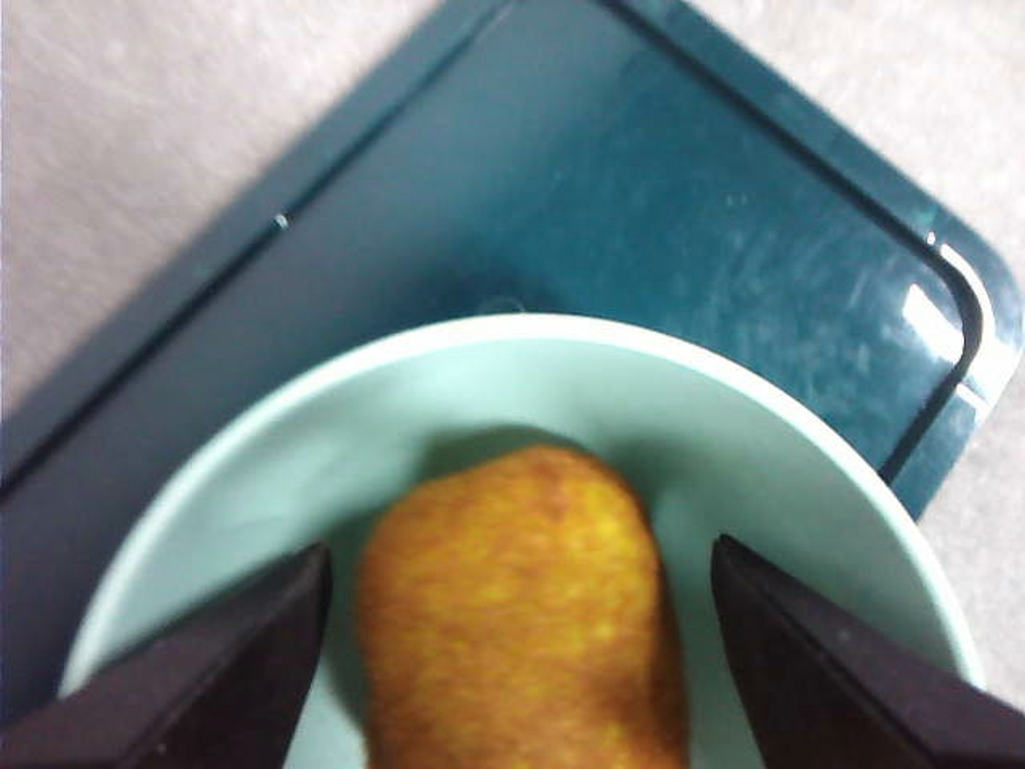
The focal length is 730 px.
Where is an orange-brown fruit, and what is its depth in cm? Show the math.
Pixel: (513, 616)
Edge pixels: (356, 606), (670, 606)
Size in the image = 670 - 356 = 314 px
Physical size: about 5.0 cm
Distance = focal length * physical size / size in the image = 730 * 5.0 / 314 = 11.6 cm
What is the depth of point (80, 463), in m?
0.150
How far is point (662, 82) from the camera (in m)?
0.184
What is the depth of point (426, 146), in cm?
17.3
